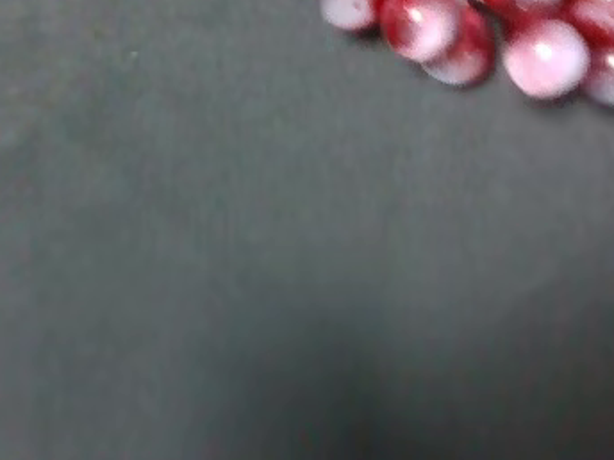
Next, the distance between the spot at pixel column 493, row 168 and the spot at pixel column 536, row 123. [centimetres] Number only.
1.6
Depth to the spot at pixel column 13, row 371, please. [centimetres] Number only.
28.0
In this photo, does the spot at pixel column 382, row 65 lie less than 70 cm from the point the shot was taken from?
yes
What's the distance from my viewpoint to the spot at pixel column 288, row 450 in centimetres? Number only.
29.3
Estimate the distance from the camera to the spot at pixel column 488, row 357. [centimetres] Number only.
29.5
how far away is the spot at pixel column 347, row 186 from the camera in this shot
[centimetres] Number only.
28.2
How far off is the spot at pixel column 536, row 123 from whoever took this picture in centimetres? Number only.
28.5
